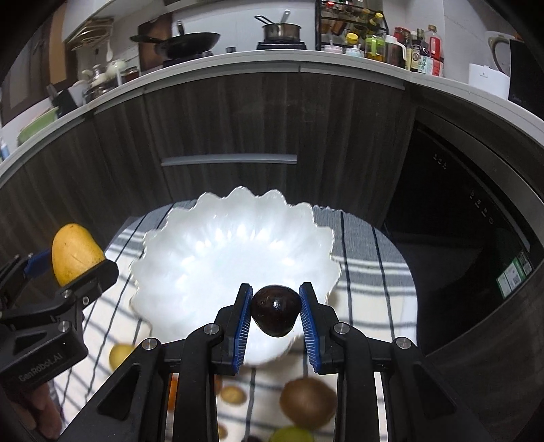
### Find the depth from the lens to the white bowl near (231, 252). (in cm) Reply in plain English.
Seen from the camera, the white bowl near (231, 252) lies at a depth of 34.0 centimetres.

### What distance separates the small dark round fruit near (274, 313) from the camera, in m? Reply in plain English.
The range from the camera to the small dark round fruit near (274, 313) is 0.102 metres.

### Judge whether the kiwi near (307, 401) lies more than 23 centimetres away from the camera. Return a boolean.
False

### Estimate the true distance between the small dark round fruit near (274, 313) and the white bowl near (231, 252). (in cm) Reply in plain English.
The 3D distance between the small dark round fruit near (274, 313) and the white bowl near (231, 252) comes to 24.9 centimetres.

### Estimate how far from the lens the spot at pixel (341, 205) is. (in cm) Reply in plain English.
The spot at pixel (341, 205) is at a depth of 85.3 centimetres.

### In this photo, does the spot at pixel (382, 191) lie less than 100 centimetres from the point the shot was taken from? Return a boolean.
True

